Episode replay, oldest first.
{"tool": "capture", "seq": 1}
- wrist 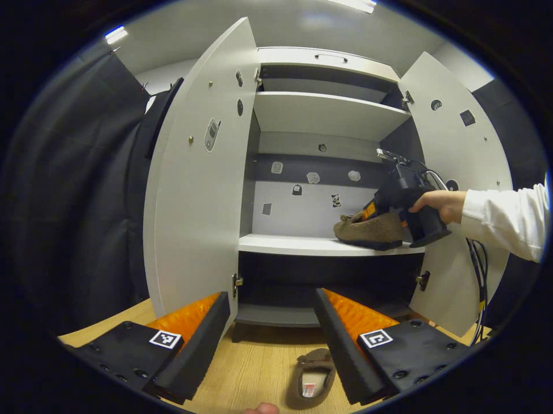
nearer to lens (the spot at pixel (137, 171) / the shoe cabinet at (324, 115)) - the shoe cabinet at (324, 115)
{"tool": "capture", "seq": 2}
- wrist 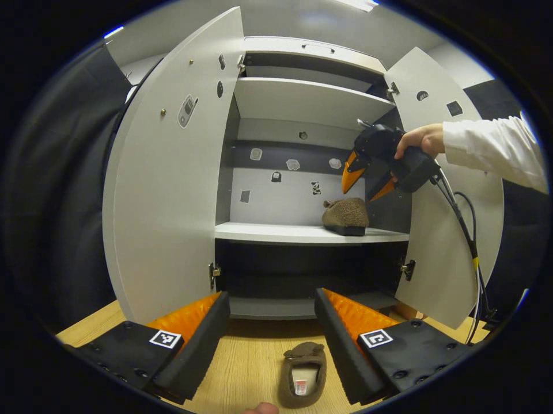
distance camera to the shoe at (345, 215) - 40.1cm
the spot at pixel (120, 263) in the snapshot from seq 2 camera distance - 10.0cm
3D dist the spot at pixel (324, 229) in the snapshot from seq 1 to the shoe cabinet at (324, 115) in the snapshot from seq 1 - 48.0cm
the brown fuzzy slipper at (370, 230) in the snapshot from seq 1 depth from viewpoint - 37.8cm
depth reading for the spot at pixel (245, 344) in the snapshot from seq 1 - 35.6cm
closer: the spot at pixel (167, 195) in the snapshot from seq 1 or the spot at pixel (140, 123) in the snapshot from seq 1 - the spot at pixel (167, 195) in the snapshot from seq 1
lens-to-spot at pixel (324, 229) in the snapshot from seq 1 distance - 69.3cm
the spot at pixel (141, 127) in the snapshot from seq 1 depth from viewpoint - 73.6cm
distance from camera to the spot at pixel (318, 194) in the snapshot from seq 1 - 69.1cm
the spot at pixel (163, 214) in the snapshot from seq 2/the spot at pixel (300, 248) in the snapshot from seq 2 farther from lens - the spot at pixel (300, 248) in the snapshot from seq 2
